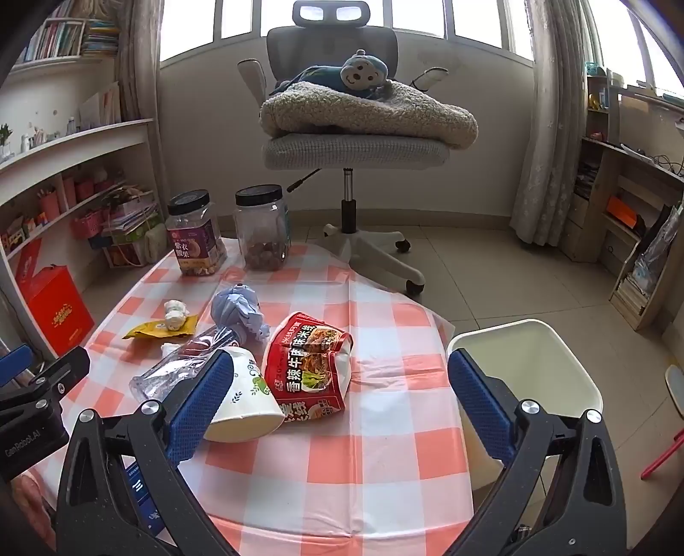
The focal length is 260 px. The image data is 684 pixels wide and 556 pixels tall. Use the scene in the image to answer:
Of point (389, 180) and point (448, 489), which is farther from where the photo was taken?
point (389, 180)

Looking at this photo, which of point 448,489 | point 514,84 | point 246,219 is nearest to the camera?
point 448,489

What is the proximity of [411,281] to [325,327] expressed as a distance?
1.937ft

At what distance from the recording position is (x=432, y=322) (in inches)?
15.47

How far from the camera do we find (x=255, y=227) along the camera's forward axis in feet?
1.54

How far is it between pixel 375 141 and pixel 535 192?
1.02m

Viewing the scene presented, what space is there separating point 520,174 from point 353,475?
1643 millimetres

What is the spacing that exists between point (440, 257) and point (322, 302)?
32.26 inches

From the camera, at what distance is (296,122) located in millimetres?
514

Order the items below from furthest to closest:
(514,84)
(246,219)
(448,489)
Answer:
(514,84)
(246,219)
(448,489)

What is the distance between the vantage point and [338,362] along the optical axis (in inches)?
10.28

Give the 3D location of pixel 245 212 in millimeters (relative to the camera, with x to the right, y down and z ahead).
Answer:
(-179, -124, 455)

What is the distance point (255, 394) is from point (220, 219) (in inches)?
53.92

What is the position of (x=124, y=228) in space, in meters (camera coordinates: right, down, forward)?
(-1.021, -0.241, 0.905)

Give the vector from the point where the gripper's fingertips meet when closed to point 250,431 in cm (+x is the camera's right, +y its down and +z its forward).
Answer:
(-8.2, 9.7, 6.6)

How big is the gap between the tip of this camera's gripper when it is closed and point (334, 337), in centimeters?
15.5

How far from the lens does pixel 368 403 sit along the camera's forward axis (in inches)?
10.92

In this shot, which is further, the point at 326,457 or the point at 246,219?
the point at 246,219

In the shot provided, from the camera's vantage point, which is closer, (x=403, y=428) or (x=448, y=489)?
(x=448, y=489)

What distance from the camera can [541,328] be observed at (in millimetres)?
358

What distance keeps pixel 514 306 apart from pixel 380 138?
733 millimetres

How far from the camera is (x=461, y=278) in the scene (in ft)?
3.15

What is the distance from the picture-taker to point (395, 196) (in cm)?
131.7

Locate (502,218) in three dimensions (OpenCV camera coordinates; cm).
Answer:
(95.3, -36.2, 133.1)

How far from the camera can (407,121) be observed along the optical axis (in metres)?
0.51

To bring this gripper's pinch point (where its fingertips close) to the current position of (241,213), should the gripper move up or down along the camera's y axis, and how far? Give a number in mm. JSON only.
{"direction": "up", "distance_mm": 160}

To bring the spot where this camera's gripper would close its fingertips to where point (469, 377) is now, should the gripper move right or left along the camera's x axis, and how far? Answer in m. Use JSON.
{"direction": "right", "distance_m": 0.047}
